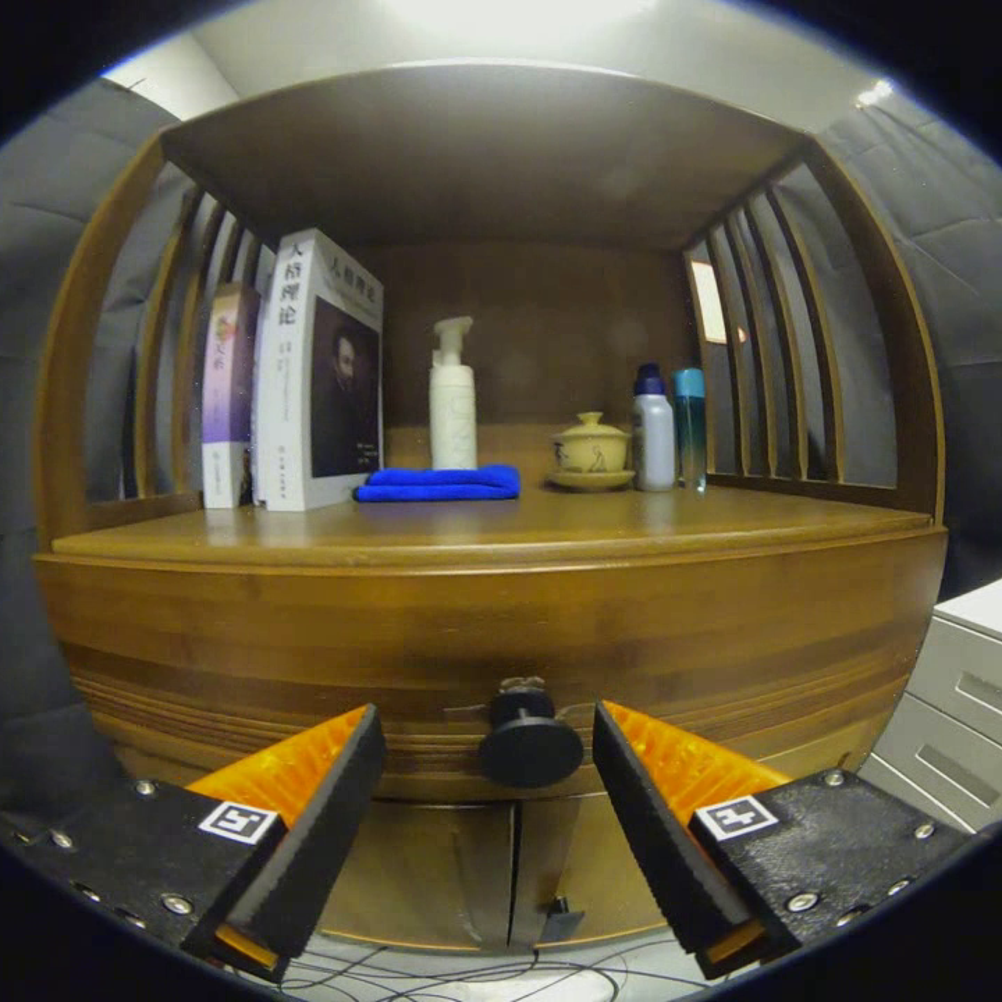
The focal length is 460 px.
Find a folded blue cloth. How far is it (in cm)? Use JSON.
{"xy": [439, 483], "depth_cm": 37.2}
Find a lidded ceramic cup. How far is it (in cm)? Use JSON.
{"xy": [592, 450], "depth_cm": 39.9}
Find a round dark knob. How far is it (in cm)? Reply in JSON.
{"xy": [530, 748], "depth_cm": 14.4}
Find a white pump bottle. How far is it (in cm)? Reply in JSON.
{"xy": [452, 400], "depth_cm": 41.4}
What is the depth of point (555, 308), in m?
0.504
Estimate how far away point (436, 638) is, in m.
0.173
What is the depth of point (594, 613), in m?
0.173
